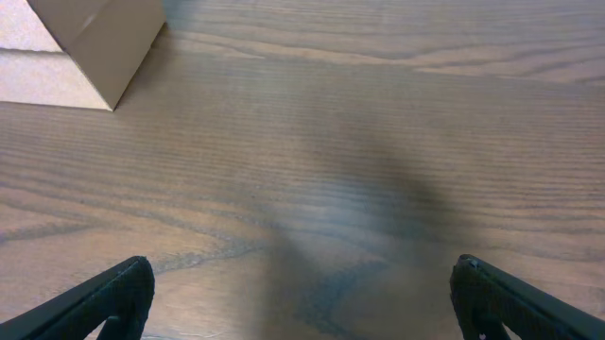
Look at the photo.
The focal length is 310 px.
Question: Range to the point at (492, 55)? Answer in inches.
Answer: 11.6 inches.

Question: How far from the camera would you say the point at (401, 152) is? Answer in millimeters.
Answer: 234 millimeters.

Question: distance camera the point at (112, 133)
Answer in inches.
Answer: 9.7 inches.

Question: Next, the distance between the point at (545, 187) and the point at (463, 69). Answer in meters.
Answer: 0.127 meters.

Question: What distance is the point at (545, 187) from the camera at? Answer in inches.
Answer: 8.5 inches.

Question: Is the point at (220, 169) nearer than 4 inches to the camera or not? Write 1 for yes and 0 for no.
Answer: 0

